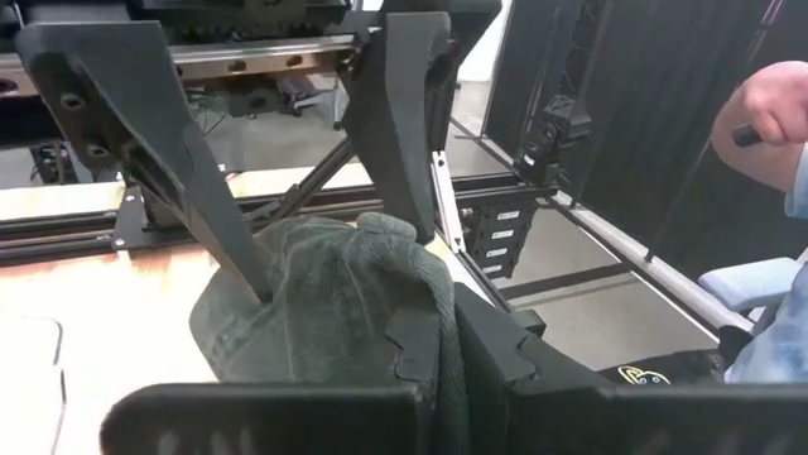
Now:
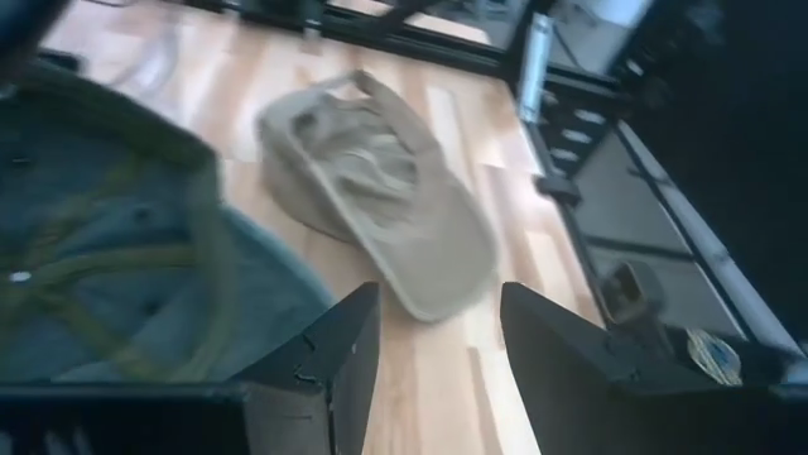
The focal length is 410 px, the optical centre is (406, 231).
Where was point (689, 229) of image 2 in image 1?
[612, 241]
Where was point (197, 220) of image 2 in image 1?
out of view
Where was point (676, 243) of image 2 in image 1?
[605, 259]
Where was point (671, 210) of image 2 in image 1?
[589, 230]
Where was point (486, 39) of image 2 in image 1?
hidden
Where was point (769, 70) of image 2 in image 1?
[614, 95]
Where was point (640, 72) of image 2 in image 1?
[532, 162]
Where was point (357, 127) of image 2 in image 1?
hidden
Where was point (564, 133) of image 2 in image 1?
[493, 236]
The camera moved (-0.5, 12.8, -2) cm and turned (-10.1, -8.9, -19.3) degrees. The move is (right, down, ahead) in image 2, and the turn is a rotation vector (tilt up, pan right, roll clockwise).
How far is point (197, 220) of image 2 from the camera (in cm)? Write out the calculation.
Match in image 1: out of view, so can't triangulate
Depth by eye ≈ 25.5 cm
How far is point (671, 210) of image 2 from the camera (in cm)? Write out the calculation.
Match in image 1: (589, 230)
Lens distortion: small
Corrected for the turn = (589, 230) rotated by (10.1, 8.9, 19.3) degrees = (673, 233)
Disparity in y = 233 − 210 = 23 px
Pixels from centre = 233 − 231 = 2 px
Depth = (focal length × move down − pixels from centre × move ahead) / disparity = (410 × 12.8 − 2 × (-2)) / 23 = (5248 − (-4)) / 23 = 5252 / 23 = 228.3 cm
